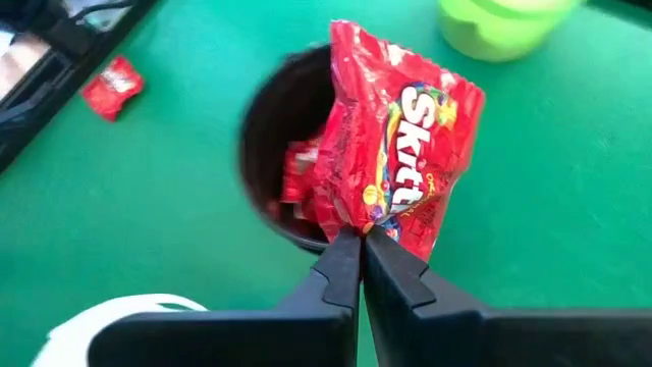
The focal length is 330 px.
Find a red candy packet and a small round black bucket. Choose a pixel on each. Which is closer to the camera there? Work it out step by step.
Red candy packet: pixel (114, 86), depth ≈ 42.0 cm
Small round black bucket: pixel (288, 112), depth ≈ 26.3 cm
Depths: 26.3 < 42.0
Answer: small round black bucket
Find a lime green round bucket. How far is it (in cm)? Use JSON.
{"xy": [494, 30], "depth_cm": 27.1}
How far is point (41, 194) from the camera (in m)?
0.411
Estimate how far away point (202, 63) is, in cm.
40.9
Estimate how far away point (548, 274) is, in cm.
26.3
